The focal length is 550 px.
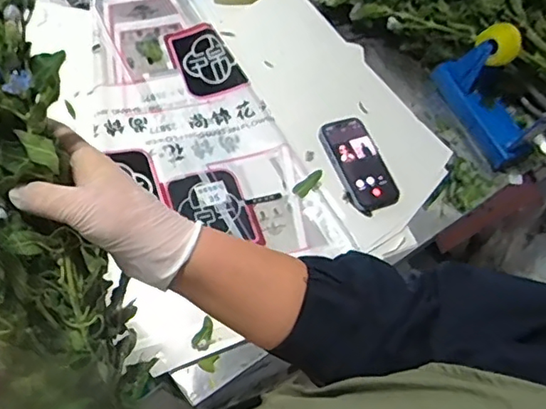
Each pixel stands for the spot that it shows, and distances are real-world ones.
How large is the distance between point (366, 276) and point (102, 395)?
8.39 inches

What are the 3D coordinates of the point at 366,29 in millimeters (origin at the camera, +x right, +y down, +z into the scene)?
(145, -280, 944)

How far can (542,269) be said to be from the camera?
1.56 metres

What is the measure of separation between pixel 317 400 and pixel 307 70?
2.096 ft

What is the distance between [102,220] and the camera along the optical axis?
339 mm

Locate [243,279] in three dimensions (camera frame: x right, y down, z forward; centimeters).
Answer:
(-2.1, 5.1, 36.9)

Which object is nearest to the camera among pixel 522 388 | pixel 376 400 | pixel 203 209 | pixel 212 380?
pixel 522 388

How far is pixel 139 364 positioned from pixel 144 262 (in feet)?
1.17

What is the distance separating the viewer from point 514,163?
0.86 m

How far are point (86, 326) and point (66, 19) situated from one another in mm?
642

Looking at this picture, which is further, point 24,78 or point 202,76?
point 202,76

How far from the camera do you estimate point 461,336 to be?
0.34m

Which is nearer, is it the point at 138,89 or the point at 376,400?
the point at 376,400

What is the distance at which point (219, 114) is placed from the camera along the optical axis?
843mm

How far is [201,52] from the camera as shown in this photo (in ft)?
2.89

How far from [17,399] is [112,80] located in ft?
1.90

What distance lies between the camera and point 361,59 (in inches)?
36.31

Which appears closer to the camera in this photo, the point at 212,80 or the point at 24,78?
the point at 24,78

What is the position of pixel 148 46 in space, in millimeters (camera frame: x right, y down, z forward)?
(-200, -249, 868)

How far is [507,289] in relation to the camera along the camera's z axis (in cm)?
37.6

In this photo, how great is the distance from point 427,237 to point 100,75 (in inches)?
21.33

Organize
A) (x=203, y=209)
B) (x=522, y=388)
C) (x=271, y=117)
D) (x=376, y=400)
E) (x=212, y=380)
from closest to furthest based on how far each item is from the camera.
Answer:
1. (x=522, y=388)
2. (x=376, y=400)
3. (x=212, y=380)
4. (x=203, y=209)
5. (x=271, y=117)

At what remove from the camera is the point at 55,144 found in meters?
0.35
